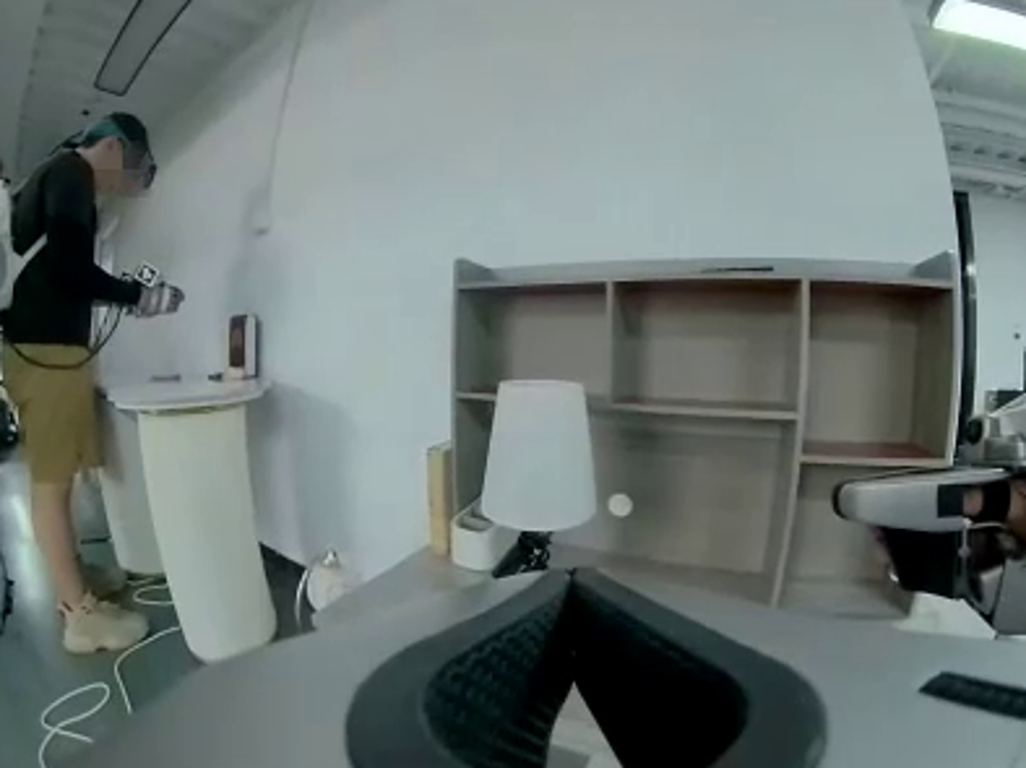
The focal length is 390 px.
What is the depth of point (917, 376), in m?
0.577
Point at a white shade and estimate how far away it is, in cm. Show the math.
Location: (540, 467)
Endpoints: (537, 381), (537, 532)
Size in the image = 532 − 381 = 151 px
Actual size ≈ 18.8 cm
Depth = focal length × actual size / size in the image = 390 × 18.8 / 151 = 48.6 cm
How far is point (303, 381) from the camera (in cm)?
114.0
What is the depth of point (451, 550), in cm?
74.6
